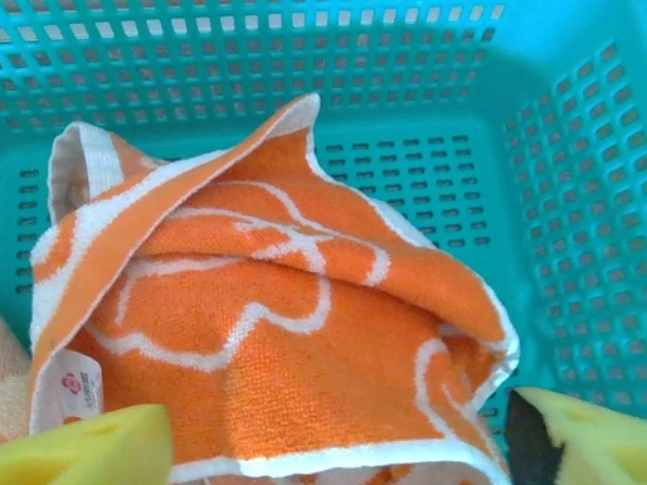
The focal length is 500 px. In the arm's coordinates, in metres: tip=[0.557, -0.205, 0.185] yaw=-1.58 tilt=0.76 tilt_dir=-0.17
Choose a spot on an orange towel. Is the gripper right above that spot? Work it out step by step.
Orange towel: pixel (324, 355)
Spot straight below the gripper: (308, 402)
Error right in the picture ≈ 0.006 m
Error up in the picture ≈ 0.014 m
Picture right, in the arm's axes = (cos(yaw), sin(yaw)) = (cos(-1.58), sin(-1.58)) = (-0.009, -1.000)
Picture up, in the arm's axes = (-sin(yaw), cos(yaw)) = (1.000, -0.009)
Move = error right × picture right + error up × picture up = 0.006 × (-0.009, -1.000) + 0.014 × (1.000, -0.009) = (0.014, -0.006) m
Target = tip + move = (0.557, -0.205) + (0.014, -0.006) = (0.571, -0.211) m
Distance to move = √(0.014² + (-0.006)²) = 0.015 m
Lined up (within 0.02 m)? 0.015 < 0.02, so yes
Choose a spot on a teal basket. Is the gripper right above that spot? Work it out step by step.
Teal basket: pixel (502, 73)
Spot straight below the gripper: (308, 402)
Error right in the picture ≈ 0.108 m
Error up in the picture ≈ 0.162 m
Picture right, in the arm's axes = (cos(yaw), sin(yaw)) = (cos(-1.58), sin(-1.58)) = (-0.009, -1.000)
Picture up, in the arm's axes = (-sin(yaw), cos(yaw)) = (1.000, -0.009)
Move = error right × picture right + error up × picture up = 0.108 × (-0.009, -1.000) + 0.162 × (1.000, -0.009) = (0.161, -0.109) m
Target = tip + move = (0.557, -0.205) + (0.161, -0.109) = (0.718, -0.314) m
Distance to move = √(0.161² + (-0.109)²) = 0.194 m
Lined up (within 0.02 m)? 0.194 ≥ 0.02, so no
